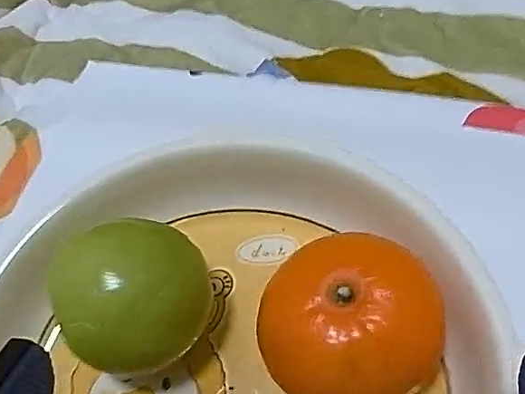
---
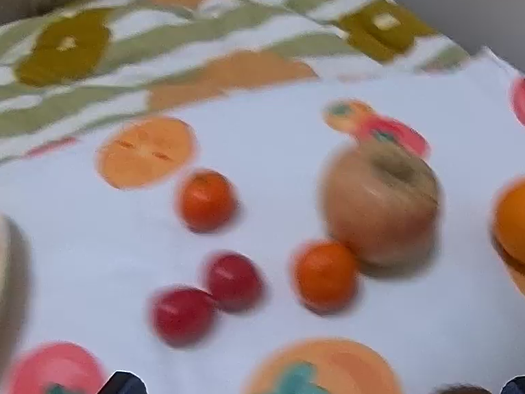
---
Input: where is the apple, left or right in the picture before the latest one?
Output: left
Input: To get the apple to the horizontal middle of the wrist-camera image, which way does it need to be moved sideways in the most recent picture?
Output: left
